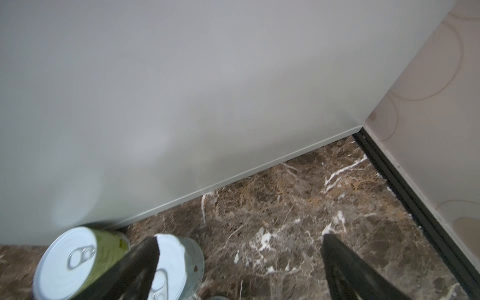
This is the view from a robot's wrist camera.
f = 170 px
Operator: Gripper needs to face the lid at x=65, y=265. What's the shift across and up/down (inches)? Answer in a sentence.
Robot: 8.3 inches left and 4.9 inches down should do it.
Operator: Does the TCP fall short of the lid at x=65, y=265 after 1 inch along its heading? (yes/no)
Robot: yes
